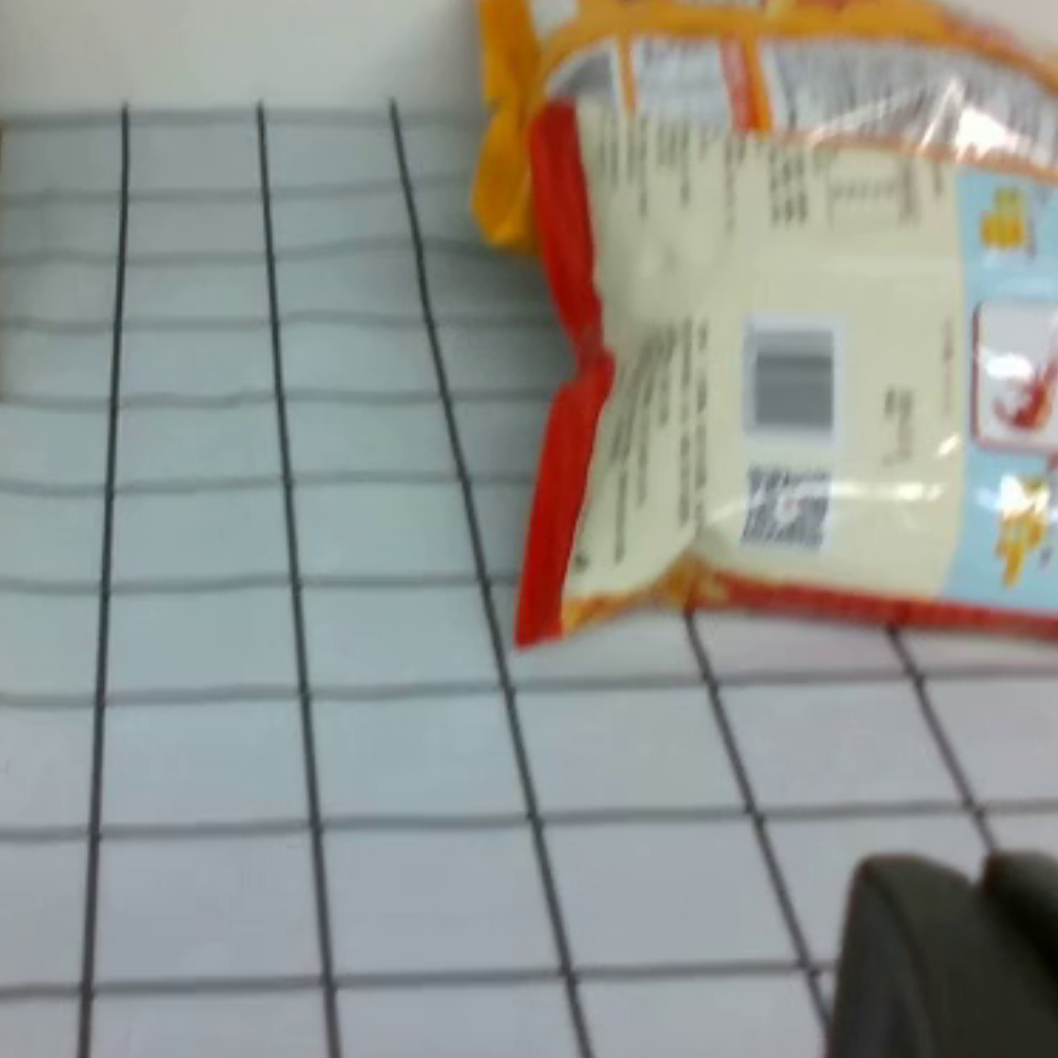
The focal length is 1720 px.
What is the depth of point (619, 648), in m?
0.431
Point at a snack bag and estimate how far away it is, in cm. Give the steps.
Position in the image: (883, 384)
Opposite edges: (855, 616), (859, 148)
Apparent span = √((859 − 855)² + (616 − 148)²) = 468 px
Physical span ≈ 11.7 cm
Depth = focal length × physical span ÷ apparent span = 1720 × 11.7 ÷ 468 = 43.0 cm
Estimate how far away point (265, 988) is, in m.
0.354
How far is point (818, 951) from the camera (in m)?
0.366
